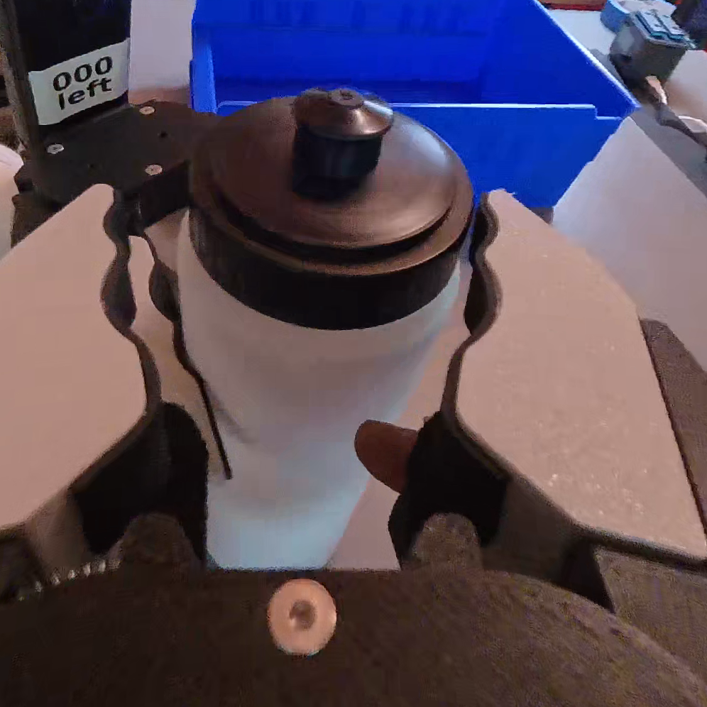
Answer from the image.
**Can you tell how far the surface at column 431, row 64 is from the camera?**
51.8 cm

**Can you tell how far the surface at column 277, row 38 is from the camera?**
46.3 cm

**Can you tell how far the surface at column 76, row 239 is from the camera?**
9.8 cm

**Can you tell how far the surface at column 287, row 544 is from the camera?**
22.1 cm

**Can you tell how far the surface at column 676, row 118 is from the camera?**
55.7 cm

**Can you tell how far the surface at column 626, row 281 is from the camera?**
42.4 cm

